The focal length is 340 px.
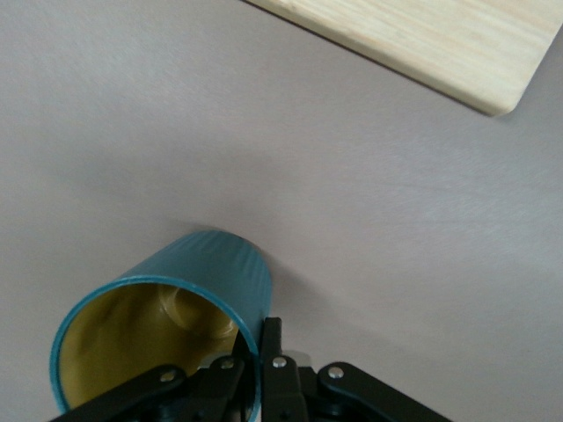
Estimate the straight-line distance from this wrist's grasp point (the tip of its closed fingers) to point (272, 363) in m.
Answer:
0.048

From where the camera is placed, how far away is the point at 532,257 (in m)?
0.206

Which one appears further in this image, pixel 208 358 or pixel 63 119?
pixel 63 119

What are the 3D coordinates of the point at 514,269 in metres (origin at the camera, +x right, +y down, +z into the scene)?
(0.142, 0.035, 0.207)

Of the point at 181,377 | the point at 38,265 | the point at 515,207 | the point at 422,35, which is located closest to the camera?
the point at 181,377

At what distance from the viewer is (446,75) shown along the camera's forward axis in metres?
0.183

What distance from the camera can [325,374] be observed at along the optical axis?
108 millimetres

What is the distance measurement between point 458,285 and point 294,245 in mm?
105

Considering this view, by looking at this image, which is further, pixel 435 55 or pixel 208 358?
pixel 435 55

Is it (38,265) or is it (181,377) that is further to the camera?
(38,265)

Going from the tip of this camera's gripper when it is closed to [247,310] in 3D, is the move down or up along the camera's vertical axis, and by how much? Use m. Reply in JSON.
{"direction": "up", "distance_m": 0.020}

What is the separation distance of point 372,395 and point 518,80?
0.584 ft

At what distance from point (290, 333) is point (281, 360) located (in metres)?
0.107

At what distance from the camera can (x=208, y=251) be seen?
0.541ft

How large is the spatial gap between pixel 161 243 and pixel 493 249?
208 millimetres

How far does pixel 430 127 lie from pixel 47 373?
30.2cm

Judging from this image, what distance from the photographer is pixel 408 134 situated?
0.664ft

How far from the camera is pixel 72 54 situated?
209 millimetres

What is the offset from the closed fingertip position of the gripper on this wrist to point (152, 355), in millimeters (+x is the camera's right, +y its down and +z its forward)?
(-58, 16, 14)

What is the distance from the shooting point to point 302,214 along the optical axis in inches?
8.35

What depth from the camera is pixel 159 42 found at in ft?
0.673

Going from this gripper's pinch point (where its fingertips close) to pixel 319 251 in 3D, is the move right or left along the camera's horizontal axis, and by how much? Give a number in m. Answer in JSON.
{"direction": "right", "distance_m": 0.033}

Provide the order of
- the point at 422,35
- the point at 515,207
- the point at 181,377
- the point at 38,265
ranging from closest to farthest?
the point at 181,377, the point at 422,35, the point at 515,207, the point at 38,265

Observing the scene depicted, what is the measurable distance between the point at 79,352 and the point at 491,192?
0.230 m

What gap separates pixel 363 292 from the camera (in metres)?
0.215

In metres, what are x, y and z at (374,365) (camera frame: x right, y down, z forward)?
(0.059, 0.099, 0.220)

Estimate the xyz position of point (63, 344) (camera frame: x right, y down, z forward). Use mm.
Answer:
(-84, 51, 129)
